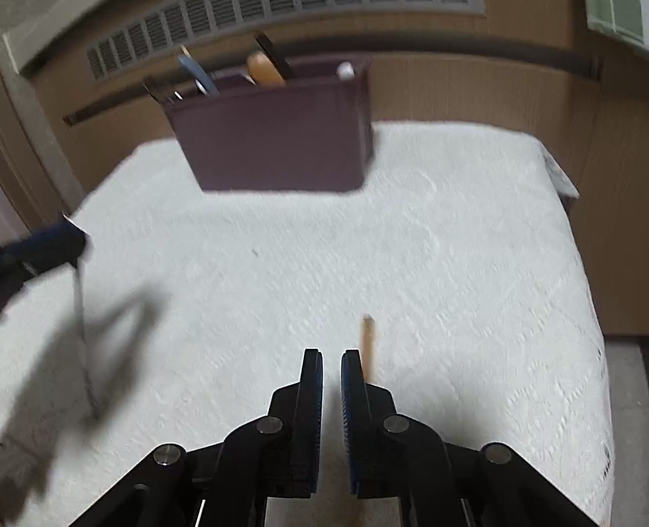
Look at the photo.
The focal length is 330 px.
> Work out how far the spot at pixel [394, 280] is from the camera's viewpoint. [meters] Number only.
0.214
> Please verify whether the lens is less than 0.4 m from the spot at pixel [464, 230]. (Y/N)
Y
> Looking at this photo, is the spot at pixel [304, 324] farther from the camera than the spot at pixel [472, 48]? (Y/N)
N
> What's the distance to the spot at pixel [517, 178] from the camera position? [meters] Number only.
0.265
> Checking: how far is the spot at pixel [85, 153] from the spot at pixel [89, 168]? [meters] Number only.
0.039
